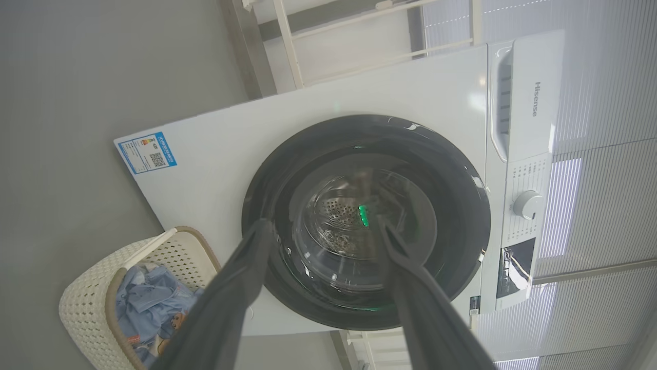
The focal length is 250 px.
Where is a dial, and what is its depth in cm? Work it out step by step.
Position in the image: (528, 205)
Opposite edges: (521, 216), (535, 191)
Size in pixels = √((535 - 521)² + (216 - 191)²) = 29 px
Real size ≈ 5.1 cm
Distance = focal length × real size / size in pixels = 250 × 5.1 / 29 = 44.0 cm
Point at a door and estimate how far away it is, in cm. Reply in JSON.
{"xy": [462, 205], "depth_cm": 43.8}
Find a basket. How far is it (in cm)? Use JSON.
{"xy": [82, 319], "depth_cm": 33.1}
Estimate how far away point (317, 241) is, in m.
0.57
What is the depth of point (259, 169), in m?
0.44
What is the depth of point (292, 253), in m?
0.53
